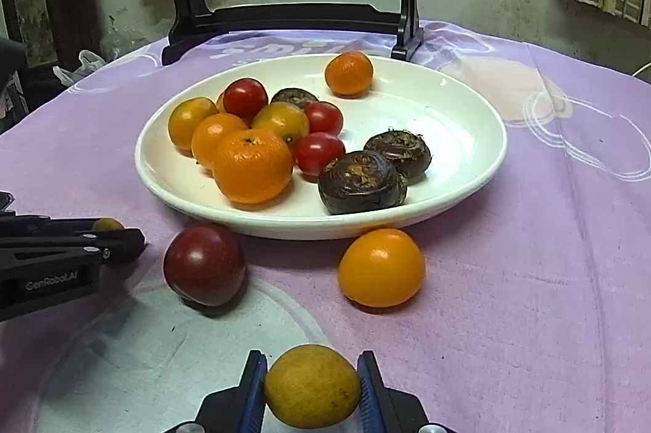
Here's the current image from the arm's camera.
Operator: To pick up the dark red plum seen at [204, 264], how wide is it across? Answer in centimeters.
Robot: 3.9cm
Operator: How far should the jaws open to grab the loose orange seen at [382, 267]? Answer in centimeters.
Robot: 3.9cm
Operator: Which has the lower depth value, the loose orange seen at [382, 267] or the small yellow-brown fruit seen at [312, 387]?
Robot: the small yellow-brown fruit
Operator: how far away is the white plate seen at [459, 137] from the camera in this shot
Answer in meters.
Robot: 0.255m
